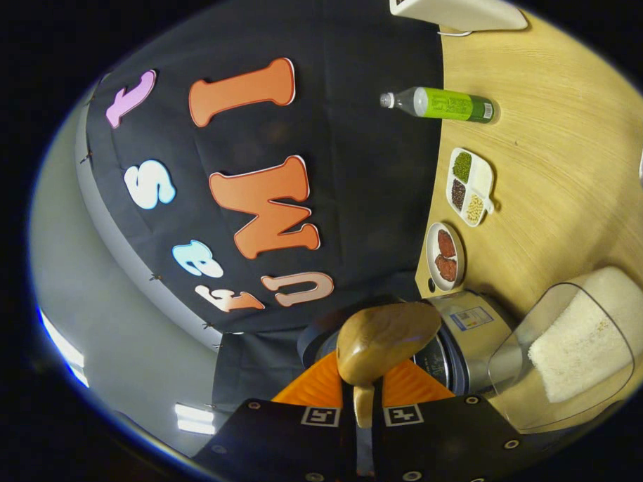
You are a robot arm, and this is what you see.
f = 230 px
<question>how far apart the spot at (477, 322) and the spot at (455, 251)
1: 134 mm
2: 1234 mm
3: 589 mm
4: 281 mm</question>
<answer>4</answer>
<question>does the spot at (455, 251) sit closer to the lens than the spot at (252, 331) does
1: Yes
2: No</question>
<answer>1</answer>
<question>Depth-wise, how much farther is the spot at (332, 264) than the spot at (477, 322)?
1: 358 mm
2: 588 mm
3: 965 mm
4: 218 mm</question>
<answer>2</answer>
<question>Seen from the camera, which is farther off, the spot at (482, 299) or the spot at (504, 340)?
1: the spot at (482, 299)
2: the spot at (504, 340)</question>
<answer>1</answer>
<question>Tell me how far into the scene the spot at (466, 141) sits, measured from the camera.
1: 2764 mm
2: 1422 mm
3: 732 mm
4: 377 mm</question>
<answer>4</answer>
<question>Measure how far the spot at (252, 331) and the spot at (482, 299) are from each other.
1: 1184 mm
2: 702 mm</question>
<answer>1</answer>
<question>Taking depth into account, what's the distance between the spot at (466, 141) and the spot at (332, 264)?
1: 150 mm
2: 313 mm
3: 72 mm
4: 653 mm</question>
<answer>4</answer>
